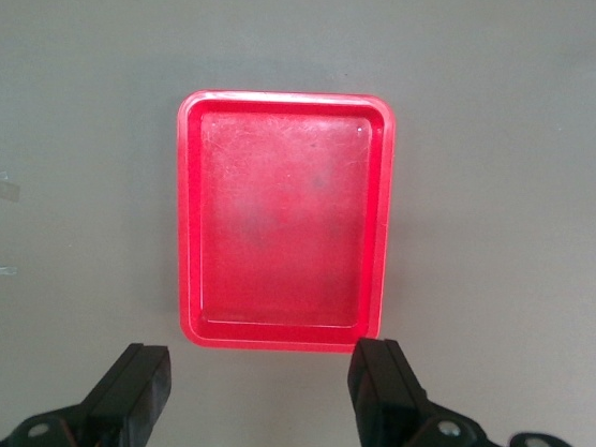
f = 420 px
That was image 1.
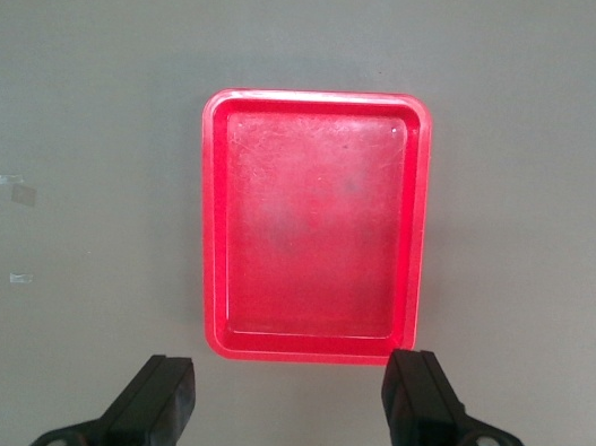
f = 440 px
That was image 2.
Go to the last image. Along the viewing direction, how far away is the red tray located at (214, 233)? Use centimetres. 53.8
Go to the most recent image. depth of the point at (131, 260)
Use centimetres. 57.9
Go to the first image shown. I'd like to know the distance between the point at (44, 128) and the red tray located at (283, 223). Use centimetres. 33.7
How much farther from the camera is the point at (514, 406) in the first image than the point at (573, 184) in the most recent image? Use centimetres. 8.4
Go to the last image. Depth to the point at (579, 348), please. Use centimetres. 55.3
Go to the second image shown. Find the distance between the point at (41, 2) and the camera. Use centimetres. 53.1
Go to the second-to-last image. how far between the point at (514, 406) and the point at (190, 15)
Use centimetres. 69.2
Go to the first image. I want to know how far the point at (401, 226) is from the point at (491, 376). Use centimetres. 25.7
